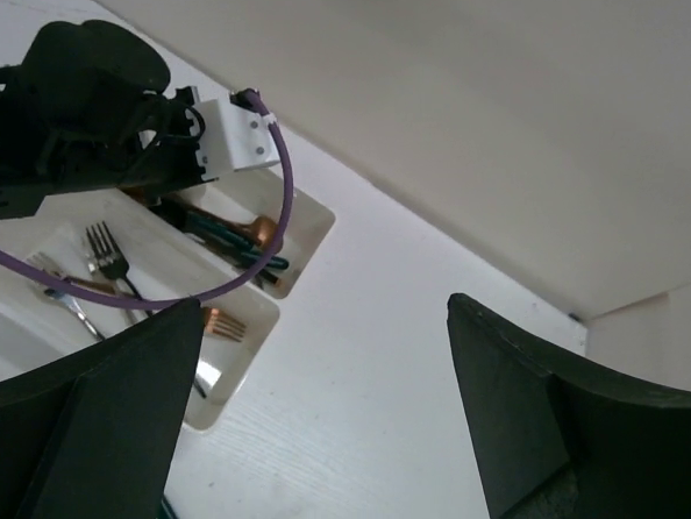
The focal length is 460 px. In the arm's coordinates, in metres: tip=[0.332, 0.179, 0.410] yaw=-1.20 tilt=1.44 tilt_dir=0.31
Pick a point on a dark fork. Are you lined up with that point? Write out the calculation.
Dark fork: at (112, 261)
Going straight down, the gripper lands at: (181, 454)
Gap right in the image ≈ -0.105 m
Gap up in the image ≈ 0.180 m
Image right, in the arm's axes = (cos(yaw), sin(yaw)) = (cos(-1.20), sin(-1.20)) = (0.362, -0.932)
Image up, in the arm's axes = (-sin(yaw), cos(yaw)) = (0.932, 0.362)
Move = gap right × image right + gap up × image up = -0.105 × (0.362, -0.932) + 0.180 × (0.932, 0.362) = (0.130, 0.163) m
Target = tip + move = (0.332, 0.179) + (0.130, 0.163) = (0.462, 0.342) m
Length of the move = √(0.130² + 0.163²) = 0.208 m
Lined up (within 0.02 m)? 0.208 ≥ 0.02, so no
